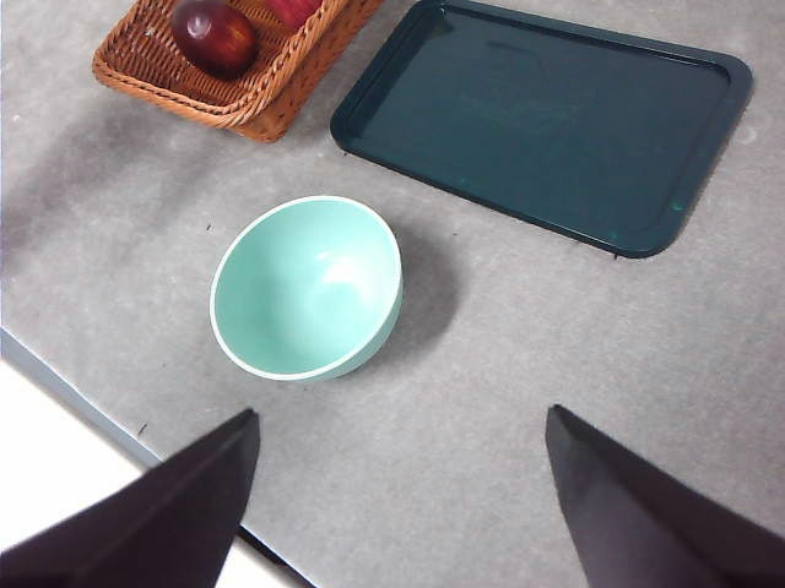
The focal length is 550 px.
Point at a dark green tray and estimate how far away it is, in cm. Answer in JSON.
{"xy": [584, 131], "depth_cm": 38.2}
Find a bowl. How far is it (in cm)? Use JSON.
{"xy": [307, 293], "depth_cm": 37.9}
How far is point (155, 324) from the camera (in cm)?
41.2
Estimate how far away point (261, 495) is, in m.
0.338
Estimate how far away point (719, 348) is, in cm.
30.6
